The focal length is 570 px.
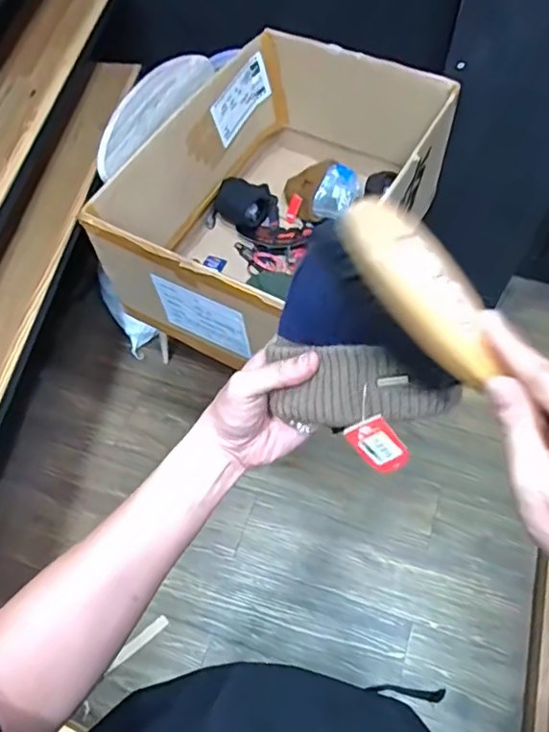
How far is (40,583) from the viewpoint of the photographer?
0.410 metres

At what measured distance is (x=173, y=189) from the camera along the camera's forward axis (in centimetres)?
128.3

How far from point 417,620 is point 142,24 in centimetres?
167.5

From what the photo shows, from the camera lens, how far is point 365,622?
144.1 centimetres

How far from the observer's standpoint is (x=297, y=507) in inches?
62.49

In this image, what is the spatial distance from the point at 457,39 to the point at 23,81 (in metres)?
0.895

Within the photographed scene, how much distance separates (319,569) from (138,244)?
0.967 metres

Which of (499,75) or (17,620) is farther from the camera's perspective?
(499,75)

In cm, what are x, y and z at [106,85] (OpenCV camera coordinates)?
(-44.2, -73.4, 150.9)

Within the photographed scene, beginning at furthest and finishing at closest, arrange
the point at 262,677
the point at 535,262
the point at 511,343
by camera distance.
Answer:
1. the point at 535,262
2. the point at 262,677
3. the point at 511,343

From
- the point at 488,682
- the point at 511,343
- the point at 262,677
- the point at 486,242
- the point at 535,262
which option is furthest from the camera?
the point at 535,262

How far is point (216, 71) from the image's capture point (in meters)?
1.285

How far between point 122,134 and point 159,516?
37.38 inches

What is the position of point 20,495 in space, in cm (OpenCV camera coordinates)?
(-72.3, 36.8, 163.8)

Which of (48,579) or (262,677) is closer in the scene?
(48,579)

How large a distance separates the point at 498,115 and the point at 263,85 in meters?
0.563

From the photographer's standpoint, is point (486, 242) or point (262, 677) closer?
point (262, 677)

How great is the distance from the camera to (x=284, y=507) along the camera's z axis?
1.584 meters

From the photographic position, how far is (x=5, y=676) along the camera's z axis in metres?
0.370

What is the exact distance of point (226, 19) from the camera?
5.073ft

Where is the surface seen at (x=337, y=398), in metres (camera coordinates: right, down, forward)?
(0.044, 0.022, 0.399)

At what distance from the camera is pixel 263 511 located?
1573 millimetres

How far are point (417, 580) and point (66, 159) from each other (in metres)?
1.367
